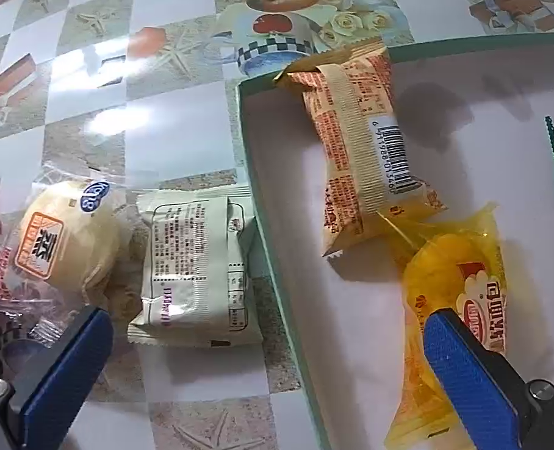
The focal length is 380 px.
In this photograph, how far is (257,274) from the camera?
19.2cm

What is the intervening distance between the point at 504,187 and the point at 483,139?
3.3 cm

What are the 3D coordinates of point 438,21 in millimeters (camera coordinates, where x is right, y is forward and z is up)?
(121, 228, 146)

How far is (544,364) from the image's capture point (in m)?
0.168

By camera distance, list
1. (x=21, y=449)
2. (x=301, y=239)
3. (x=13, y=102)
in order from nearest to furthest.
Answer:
1. (x=21, y=449)
2. (x=301, y=239)
3. (x=13, y=102)

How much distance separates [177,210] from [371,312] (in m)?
0.111

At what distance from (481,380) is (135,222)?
18.4 centimetres

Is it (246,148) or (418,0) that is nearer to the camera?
(246,148)

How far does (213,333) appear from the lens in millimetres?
172

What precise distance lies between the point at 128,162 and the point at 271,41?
12.1cm

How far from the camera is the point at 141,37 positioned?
23.4 centimetres

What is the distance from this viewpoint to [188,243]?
179 millimetres

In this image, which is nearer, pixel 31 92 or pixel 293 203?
pixel 293 203

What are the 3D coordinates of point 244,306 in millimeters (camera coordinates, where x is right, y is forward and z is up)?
(-15, 171, -38)

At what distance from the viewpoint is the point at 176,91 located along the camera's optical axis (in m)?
0.221

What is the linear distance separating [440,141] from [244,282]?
0.138 m

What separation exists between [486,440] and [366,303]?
0.115 meters

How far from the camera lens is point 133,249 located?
19.8 centimetres

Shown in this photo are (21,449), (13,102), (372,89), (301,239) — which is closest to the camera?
(21,449)

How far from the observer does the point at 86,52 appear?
0.235 meters

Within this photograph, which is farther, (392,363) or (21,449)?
(392,363)

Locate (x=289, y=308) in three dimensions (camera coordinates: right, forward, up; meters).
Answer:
(0.006, 0.176, -0.040)

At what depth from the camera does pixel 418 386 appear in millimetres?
143
